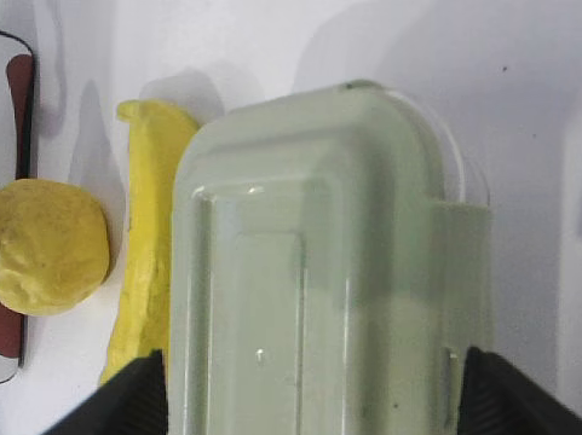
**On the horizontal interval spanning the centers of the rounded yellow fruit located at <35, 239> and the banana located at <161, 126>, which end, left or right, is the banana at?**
Right.

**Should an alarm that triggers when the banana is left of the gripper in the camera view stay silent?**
No.

